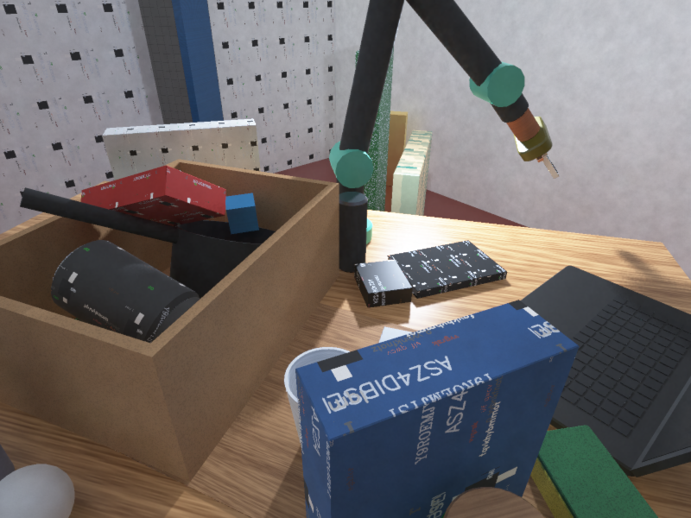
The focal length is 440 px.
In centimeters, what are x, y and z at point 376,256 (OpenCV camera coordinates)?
(5.7, -0.4, 81.6)

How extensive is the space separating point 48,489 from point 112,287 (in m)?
0.18

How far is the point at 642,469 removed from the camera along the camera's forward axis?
42.9cm

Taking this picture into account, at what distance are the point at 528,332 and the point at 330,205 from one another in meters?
0.39

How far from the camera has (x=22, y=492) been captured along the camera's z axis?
36.4cm

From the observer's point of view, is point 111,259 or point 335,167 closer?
point 111,259

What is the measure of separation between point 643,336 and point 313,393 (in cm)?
54.9

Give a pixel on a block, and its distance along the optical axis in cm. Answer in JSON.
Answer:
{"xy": [241, 213], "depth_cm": 66.8}

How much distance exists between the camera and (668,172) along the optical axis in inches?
89.23

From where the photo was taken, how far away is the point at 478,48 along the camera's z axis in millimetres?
712

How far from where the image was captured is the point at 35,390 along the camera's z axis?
46.7cm

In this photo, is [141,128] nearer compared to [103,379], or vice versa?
[103,379]

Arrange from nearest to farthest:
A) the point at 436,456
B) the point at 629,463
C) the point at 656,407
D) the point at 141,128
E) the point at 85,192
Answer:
the point at 436,456
the point at 629,463
the point at 656,407
the point at 85,192
the point at 141,128

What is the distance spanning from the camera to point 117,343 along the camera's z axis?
1.192 feet

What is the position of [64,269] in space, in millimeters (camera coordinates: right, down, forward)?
(-295, 11, 459)

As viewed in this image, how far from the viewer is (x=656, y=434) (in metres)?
0.47

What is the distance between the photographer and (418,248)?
84.4 cm

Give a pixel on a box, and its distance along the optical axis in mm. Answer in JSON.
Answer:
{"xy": [430, 414], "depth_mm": 276}

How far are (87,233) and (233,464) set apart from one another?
1.237 ft

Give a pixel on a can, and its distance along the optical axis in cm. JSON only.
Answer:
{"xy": [351, 230], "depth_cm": 72.1}
